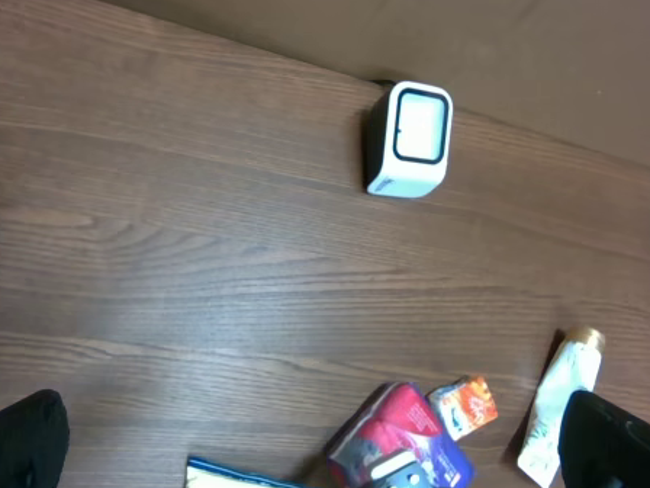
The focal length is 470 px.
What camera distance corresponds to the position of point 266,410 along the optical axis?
1.642 ft

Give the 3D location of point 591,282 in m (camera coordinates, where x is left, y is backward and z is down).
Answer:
(-0.414, -0.746, 0.060)

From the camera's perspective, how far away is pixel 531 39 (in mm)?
571

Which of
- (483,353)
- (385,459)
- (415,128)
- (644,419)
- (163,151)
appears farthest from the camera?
(644,419)

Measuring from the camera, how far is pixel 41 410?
8.3 cm

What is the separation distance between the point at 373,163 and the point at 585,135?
0.408 meters

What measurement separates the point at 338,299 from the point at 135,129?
0.299 m

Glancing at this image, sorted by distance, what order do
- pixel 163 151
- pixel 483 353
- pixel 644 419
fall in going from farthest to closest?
pixel 644 419 > pixel 483 353 > pixel 163 151

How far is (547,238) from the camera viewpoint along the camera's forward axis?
72.8 cm

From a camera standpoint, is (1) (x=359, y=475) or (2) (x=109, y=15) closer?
(1) (x=359, y=475)

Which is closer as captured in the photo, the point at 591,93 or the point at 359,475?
the point at 359,475

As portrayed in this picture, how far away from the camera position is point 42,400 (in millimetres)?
84

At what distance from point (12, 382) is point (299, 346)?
0.282 m

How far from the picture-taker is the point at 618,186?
0.822 m

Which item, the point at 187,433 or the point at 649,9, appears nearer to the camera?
the point at 187,433

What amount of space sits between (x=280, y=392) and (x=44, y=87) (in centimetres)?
40.8

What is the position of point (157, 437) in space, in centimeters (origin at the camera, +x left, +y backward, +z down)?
(16.5, -45.2, 19.0)

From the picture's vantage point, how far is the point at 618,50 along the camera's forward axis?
1.916 feet

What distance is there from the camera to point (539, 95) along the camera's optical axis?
673mm

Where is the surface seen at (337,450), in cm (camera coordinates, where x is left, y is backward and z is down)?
(-1.2, -49.0, 21.7)

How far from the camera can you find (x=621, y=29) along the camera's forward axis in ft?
1.806

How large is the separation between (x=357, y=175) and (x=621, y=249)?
1.617 ft

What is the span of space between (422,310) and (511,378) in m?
0.164
